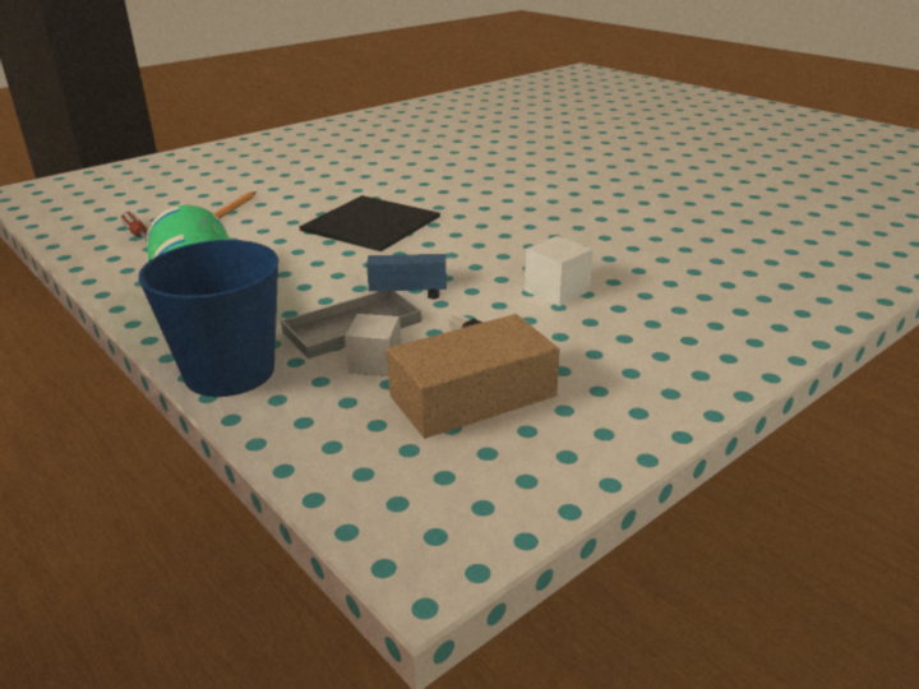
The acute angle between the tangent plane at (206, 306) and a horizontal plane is 81°.
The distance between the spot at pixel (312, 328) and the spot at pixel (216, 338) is 11.5 cm.
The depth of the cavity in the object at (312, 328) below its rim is 0.8 cm.
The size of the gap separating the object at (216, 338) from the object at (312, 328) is 2.0 cm.
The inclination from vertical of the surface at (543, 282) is 0°.
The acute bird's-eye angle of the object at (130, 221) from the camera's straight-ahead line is 35°.
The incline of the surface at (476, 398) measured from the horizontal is 90°.
